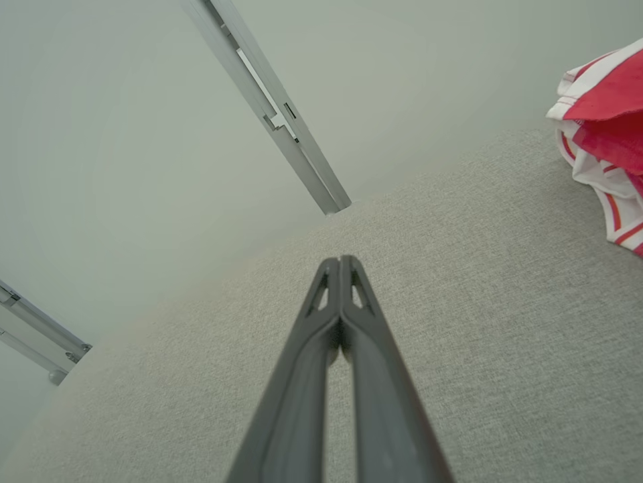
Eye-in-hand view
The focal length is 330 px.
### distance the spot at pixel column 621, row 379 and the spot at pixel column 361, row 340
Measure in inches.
About 6.4 in.

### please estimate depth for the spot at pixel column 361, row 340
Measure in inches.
About 2.9 in.

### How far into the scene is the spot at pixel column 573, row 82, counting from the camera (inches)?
About 8.5 in.

